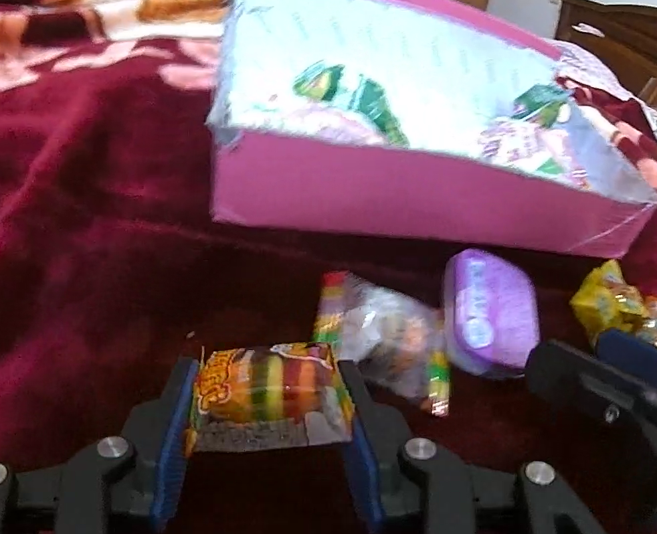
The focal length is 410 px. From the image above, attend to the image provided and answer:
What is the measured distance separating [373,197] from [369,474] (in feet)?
0.376

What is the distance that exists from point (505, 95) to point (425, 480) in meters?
0.336

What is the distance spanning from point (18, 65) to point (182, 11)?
12.09 inches

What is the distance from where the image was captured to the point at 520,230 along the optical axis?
196 millimetres

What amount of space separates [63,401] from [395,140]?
0.670ft

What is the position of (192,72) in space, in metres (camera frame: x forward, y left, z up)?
(0.259, 0.093, 0.141)

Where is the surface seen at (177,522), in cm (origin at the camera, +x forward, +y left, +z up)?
(9.6, 4.1, -7.5)

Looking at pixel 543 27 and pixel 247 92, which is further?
pixel 543 27

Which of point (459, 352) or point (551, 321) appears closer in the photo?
point (459, 352)

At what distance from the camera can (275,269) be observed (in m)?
0.167

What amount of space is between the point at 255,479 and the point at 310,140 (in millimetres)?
115

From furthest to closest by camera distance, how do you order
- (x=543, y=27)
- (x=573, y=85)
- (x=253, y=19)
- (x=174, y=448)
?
(x=543, y=27), (x=573, y=85), (x=253, y=19), (x=174, y=448)

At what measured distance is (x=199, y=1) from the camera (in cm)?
50.6

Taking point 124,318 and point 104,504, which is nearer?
point 104,504

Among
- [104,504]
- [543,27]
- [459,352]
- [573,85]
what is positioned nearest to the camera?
[104,504]

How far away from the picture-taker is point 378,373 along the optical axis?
15.3 centimetres

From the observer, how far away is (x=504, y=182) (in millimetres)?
167

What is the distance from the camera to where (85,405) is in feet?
0.355

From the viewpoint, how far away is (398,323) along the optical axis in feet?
0.512

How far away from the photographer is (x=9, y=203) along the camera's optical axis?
0.128m

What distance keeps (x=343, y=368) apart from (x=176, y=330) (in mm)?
66

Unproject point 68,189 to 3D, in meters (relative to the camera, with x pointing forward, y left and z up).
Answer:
(0.146, 0.109, 0.034)

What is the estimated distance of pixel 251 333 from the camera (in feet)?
0.499
